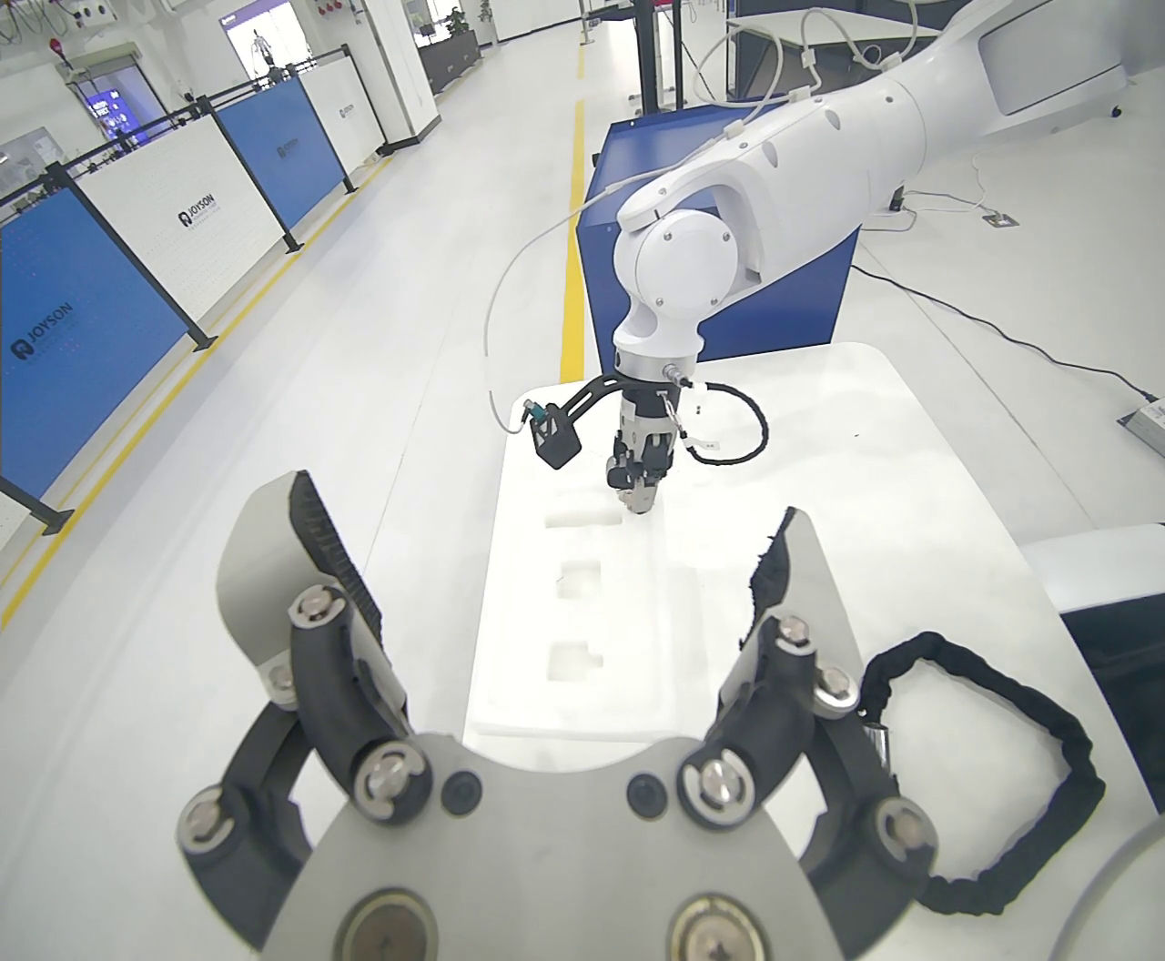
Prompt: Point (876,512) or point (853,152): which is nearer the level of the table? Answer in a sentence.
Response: Point (876,512) is lower.

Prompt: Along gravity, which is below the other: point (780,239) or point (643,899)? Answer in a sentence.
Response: Point (780,239) is lower.

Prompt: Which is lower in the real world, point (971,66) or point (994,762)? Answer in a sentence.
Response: It's point (994,762).

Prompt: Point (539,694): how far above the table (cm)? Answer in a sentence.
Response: Its height is 3.2cm.

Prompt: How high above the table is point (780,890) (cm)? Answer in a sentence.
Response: It's 39.5cm up.

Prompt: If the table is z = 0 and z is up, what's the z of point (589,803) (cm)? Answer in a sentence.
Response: Its height is 39.7cm.

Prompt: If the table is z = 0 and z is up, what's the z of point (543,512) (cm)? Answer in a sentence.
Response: It's 3.1cm up.

